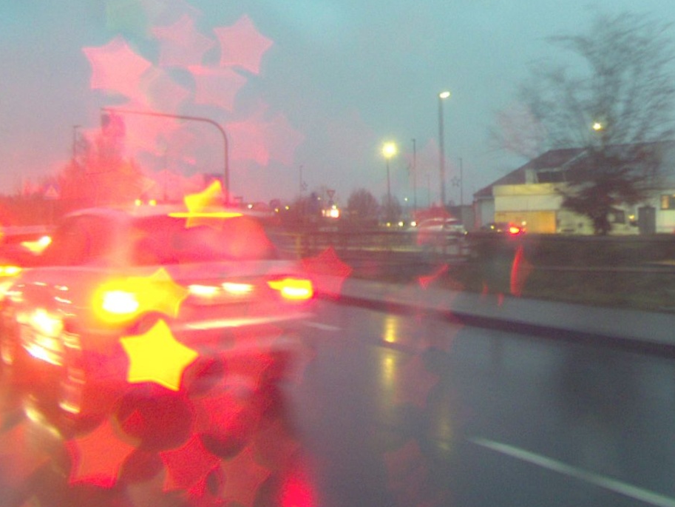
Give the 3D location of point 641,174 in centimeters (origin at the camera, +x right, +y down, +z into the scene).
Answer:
(838, -210, 1926)

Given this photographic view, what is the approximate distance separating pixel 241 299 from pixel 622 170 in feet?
54.3

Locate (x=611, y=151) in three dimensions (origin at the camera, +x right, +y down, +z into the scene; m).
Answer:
(7.45, -2.68, 19.10)

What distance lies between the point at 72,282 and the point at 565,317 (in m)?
7.10

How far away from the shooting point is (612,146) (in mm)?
19255

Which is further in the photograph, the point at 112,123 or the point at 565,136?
the point at 112,123

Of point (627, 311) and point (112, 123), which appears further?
point (112, 123)

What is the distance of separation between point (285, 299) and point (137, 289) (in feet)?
3.74

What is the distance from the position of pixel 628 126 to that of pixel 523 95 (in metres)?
3.16

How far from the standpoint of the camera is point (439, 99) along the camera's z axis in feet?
92.5

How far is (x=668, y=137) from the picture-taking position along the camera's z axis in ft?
67.2

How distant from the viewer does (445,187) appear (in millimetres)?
28125

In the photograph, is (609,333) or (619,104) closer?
(609,333)

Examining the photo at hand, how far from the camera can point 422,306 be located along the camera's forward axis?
42.4 ft

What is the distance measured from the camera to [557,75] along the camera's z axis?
19.9m

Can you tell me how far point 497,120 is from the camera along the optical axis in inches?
838

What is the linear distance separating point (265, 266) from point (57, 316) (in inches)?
63.1

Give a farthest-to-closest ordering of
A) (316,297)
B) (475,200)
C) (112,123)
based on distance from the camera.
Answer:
(475,200)
(112,123)
(316,297)

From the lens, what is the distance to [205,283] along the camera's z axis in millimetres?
5828

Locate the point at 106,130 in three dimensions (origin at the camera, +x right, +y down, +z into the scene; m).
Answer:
(-8.95, -4.79, 31.14)

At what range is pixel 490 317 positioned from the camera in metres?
11.1

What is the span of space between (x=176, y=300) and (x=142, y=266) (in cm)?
34

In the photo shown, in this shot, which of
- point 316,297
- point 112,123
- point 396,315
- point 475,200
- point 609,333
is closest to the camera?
point 316,297
